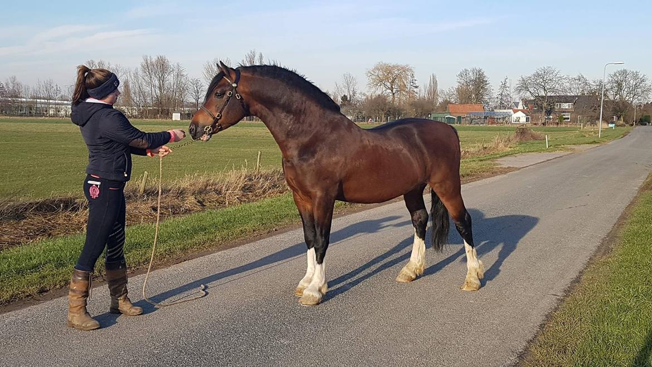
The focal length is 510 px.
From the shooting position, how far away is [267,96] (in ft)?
15.4

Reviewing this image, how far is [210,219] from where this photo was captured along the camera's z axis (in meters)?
8.67

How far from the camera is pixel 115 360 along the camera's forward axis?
11.7 ft

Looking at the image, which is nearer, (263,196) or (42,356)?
(42,356)

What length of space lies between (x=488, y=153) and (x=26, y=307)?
83.7 feet

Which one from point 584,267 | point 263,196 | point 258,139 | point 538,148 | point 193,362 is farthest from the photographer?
point 258,139

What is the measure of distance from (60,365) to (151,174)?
55.5ft

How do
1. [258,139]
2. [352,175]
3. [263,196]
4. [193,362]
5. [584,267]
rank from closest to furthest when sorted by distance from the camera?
[193,362] < [352,175] < [584,267] < [263,196] < [258,139]

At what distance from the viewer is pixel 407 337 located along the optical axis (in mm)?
4016

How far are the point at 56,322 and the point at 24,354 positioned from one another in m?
0.64

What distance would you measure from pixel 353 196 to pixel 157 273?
2.42 m

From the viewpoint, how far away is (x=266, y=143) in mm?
45188

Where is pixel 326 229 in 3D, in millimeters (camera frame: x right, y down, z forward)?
(3, 439, 4844)

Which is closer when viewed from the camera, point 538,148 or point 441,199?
point 441,199

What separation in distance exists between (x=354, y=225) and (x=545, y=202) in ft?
15.9

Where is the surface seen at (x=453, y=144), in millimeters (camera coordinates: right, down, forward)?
(1460, -444, 5816)

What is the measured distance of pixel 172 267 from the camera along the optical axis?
19.5 feet

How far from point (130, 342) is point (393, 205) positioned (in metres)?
7.53

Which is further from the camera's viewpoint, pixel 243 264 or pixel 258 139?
pixel 258 139

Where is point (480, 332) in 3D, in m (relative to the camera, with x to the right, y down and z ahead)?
(1.26, 1.21, 4.14)

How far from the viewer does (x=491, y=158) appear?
77.1 ft

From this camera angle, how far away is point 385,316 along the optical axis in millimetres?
4484

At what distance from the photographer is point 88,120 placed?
13.4ft
